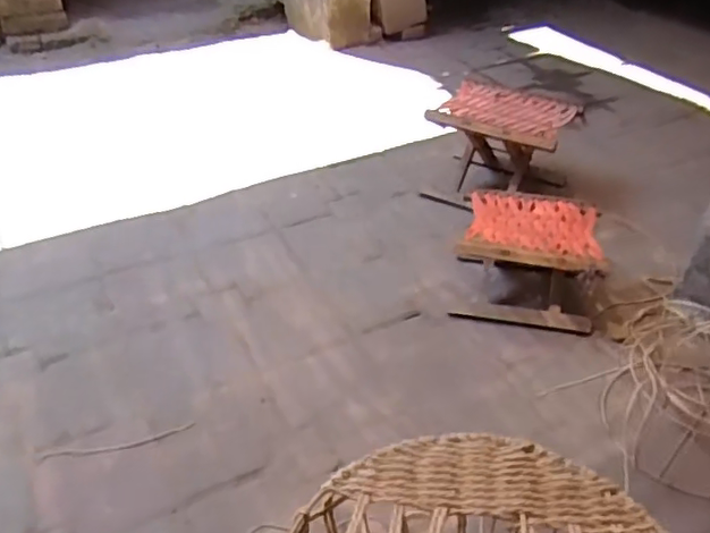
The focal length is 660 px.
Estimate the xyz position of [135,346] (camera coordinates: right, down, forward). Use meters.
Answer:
(-0.428, 0.156, 1.286)

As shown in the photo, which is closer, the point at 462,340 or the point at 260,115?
the point at 462,340

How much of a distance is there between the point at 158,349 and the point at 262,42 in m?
1.65

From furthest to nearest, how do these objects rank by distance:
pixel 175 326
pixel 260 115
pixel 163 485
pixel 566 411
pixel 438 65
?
pixel 438 65 → pixel 260 115 → pixel 175 326 → pixel 566 411 → pixel 163 485

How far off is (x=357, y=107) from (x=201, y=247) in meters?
0.93

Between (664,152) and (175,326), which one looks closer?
(175,326)

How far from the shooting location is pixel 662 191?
73.93 inches

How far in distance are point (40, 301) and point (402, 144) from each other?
3.552 feet

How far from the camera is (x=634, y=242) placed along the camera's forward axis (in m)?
1.74

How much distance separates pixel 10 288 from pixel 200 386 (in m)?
0.54

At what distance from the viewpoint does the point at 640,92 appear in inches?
100.62

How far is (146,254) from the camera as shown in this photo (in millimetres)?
1521

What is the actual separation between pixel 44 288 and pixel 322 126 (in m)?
1.02

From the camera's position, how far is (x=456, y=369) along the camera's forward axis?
4.192ft

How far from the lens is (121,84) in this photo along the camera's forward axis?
92.51 inches

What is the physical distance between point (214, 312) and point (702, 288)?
1.00 meters

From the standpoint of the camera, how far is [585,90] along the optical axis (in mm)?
2599

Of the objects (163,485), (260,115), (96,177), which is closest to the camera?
(163,485)

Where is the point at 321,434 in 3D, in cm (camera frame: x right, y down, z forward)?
(-5.8, 29.2, 114.2)

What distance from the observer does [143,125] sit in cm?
214.3

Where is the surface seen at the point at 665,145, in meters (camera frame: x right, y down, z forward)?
(0.966, -0.376, 2.052)

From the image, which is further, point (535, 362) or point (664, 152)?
point (664, 152)

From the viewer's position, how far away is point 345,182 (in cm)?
183.0
